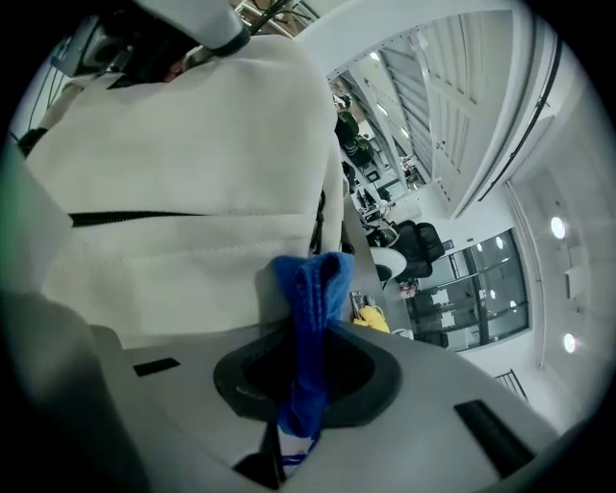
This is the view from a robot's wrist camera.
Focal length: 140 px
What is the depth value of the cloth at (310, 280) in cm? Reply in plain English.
The camera is 9.0 cm from the cloth at (310, 280).
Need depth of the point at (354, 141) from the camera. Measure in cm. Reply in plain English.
It's 115.3 cm away.
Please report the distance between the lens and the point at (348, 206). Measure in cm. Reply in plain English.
Around 55.8 cm.
